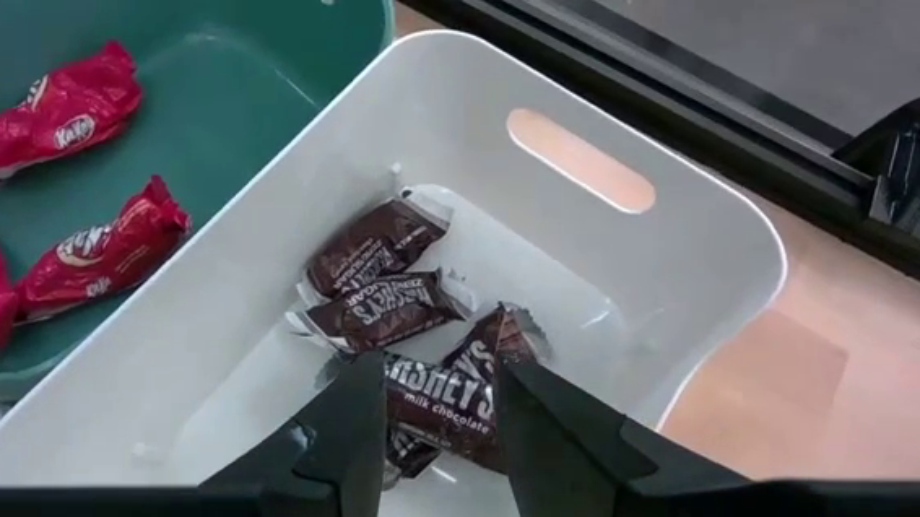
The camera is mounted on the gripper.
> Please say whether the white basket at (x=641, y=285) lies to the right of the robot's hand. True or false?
True.
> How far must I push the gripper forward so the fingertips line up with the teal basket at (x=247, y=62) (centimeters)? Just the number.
19.1
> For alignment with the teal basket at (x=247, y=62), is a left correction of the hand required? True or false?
True.
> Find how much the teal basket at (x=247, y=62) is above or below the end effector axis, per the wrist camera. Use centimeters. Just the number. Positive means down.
-6.9
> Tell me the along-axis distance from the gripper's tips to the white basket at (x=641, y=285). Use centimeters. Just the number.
9.0
